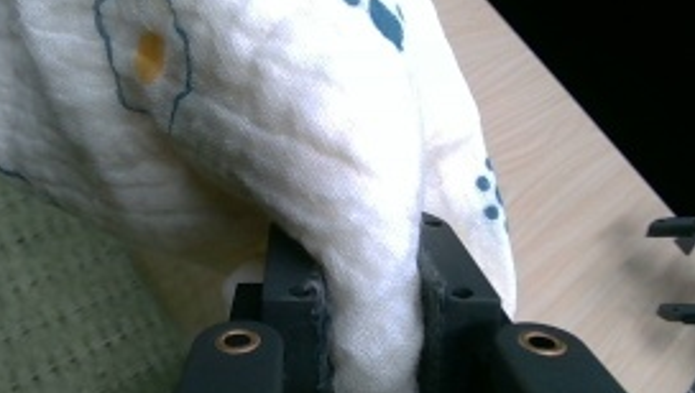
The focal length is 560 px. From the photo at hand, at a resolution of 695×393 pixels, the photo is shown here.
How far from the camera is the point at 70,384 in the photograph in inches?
10.82

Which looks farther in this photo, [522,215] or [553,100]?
[553,100]

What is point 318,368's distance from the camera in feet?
0.26

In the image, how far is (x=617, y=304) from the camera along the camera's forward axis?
52.7 cm

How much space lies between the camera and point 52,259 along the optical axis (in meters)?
0.30

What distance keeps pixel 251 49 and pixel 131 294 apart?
270 mm

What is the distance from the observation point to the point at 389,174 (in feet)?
0.28

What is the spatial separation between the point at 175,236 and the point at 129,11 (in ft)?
0.16

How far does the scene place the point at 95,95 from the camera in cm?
9.4

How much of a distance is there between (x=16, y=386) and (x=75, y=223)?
0.324 feet

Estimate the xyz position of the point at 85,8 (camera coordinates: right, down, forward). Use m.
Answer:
(-0.044, -0.031, 0.090)

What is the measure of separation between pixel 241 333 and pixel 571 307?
47.9cm

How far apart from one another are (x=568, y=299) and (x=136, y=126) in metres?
0.48

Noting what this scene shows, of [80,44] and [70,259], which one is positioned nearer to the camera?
[80,44]

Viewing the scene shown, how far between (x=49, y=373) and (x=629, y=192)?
603mm

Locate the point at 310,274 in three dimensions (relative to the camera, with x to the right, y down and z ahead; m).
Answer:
(-0.006, 0.012, 0.084)

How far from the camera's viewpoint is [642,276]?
0.57 metres

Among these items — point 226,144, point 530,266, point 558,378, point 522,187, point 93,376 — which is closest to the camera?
point 558,378

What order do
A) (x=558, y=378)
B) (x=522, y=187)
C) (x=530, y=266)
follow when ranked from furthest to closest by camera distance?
(x=522, y=187) → (x=530, y=266) → (x=558, y=378)

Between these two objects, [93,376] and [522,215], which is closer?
[93,376]

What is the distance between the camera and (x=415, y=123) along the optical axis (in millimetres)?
91

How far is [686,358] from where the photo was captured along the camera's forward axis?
53.2cm

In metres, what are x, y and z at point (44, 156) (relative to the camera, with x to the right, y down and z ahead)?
(-0.061, -0.008, 0.108)
